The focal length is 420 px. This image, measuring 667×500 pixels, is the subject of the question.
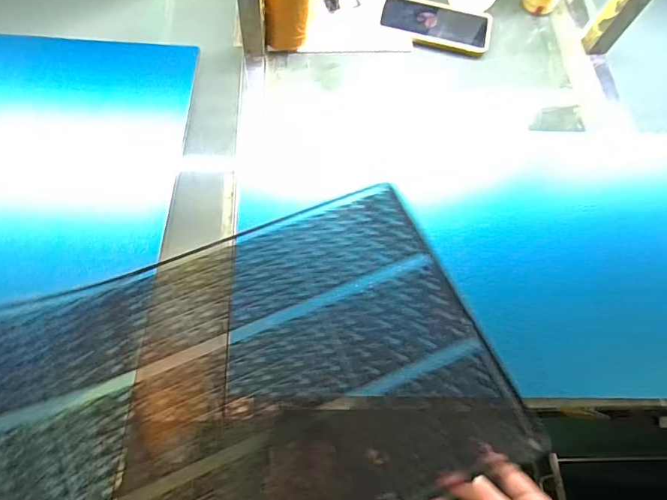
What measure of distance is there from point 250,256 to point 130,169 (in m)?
0.200

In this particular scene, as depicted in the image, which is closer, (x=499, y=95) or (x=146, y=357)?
(x=146, y=357)

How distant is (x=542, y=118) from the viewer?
0.647 metres

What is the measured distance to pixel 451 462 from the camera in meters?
0.436

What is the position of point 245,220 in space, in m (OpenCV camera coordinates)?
(-0.109, -0.037, 0.510)

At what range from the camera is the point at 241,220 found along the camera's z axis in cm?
50.7

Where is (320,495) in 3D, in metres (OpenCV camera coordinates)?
(-0.013, 0.238, 0.409)

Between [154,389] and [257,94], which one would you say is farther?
[257,94]

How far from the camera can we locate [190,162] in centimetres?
53.0

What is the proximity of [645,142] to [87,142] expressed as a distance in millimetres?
759

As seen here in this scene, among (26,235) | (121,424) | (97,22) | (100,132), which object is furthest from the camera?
(97,22)

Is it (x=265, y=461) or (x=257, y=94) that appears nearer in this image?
(x=265, y=461)

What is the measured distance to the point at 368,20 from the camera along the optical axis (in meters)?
0.649

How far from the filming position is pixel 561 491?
0.955 metres

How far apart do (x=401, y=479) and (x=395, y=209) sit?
297 mm

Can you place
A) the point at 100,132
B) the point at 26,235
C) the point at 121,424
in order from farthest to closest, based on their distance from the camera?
the point at 100,132 > the point at 26,235 > the point at 121,424

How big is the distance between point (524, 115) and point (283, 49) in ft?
1.265

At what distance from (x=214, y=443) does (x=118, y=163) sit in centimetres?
36.0

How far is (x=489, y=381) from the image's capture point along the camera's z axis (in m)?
0.464

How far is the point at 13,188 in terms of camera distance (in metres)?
0.494

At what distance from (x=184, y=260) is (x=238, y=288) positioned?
7.3 centimetres

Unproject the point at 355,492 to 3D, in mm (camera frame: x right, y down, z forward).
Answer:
(20, 236, 416)

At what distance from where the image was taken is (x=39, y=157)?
51.4cm
